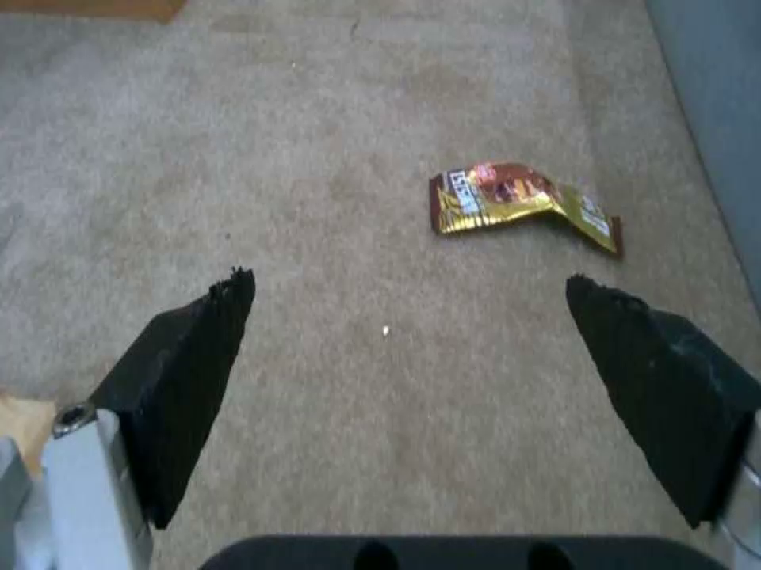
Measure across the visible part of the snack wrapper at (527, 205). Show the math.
Physical size ≈ 20.7 cm
Edge pixels: (429, 192), (617, 217)
Apparent size = √((617 − 429)² + (217 − 192)²) = 190 px
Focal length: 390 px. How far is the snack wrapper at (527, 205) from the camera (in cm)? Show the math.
Depth = focal length × physical size / apparent size = 390 × 20.7 / 190 = 42.5 cm
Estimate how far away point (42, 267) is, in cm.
43.4
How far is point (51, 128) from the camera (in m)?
0.560
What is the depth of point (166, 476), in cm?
7.6
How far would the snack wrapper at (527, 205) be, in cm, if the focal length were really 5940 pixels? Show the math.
Depth = focal length × physical size / apparent size = 5940 × 20.7 / 190 = 647.1 cm
